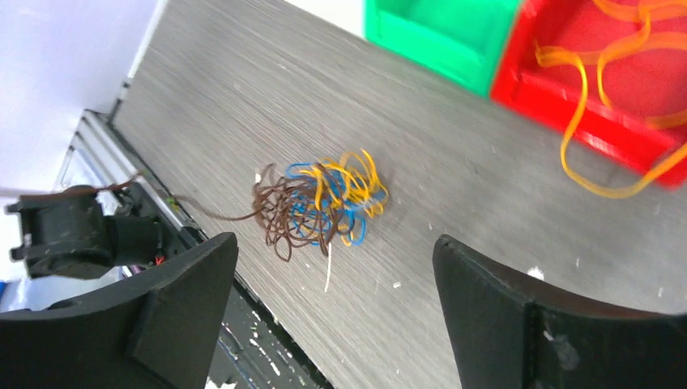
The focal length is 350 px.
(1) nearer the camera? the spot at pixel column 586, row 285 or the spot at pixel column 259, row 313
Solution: Of the spot at pixel column 586, row 285 and the spot at pixel column 259, row 313, the shallower in depth is the spot at pixel column 586, row 285.
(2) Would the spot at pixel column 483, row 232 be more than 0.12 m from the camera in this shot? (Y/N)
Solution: Y
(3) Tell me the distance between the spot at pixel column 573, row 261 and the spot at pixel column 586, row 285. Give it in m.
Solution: The Euclidean distance from the spot at pixel column 573, row 261 to the spot at pixel column 586, row 285 measures 0.017 m.
